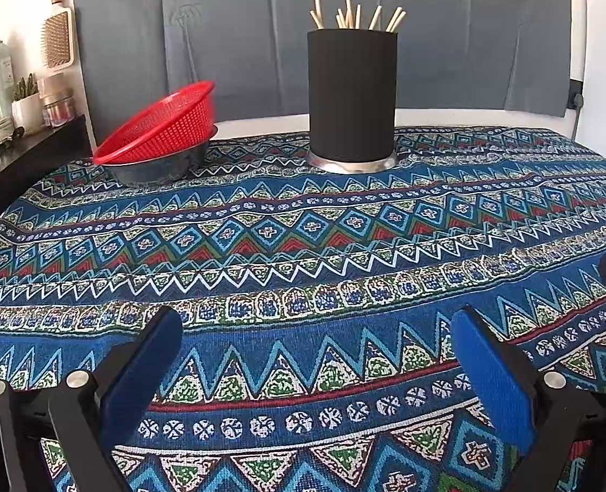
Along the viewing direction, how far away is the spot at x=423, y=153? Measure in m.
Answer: The camera sees the spot at x=423, y=153 at a depth of 0.410 meters.
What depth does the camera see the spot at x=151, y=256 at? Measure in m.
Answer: From the viewpoint of this photo, the spot at x=151, y=256 is 0.252 meters away.
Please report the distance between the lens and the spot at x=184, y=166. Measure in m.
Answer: The spot at x=184, y=166 lies at roughly 0.371 meters from the camera.
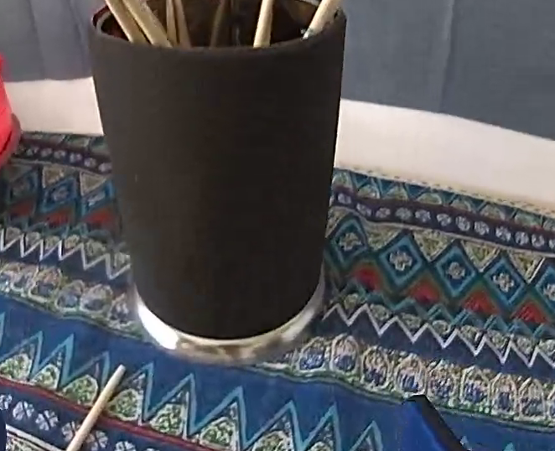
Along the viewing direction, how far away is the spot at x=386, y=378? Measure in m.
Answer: The camera sees the spot at x=386, y=378 at a depth of 0.256 meters.
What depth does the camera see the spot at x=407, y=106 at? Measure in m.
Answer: From the viewpoint of this photo, the spot at x=407, y=106 is 0.452 meters away.
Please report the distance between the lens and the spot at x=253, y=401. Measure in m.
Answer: The spot at x=253, y=401 lies at roughly 0.244 meters from the camera.
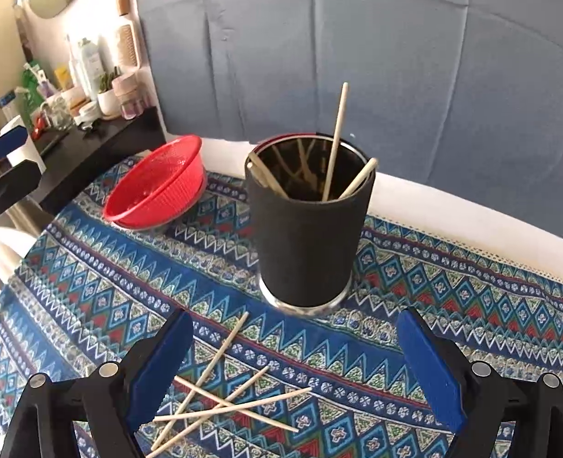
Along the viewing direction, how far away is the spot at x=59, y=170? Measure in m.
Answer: The camera sees the spot at x=59, y=170 at a depth of 0.442 meters.
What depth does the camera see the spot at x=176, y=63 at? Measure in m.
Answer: From the viewpoint of this photo, the spot at x=176, y=63 is 0.468 meters away.
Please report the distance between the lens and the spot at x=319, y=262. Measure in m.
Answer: The spot at x=319, y=262 lies at roughly 0.240 meters from the camera.
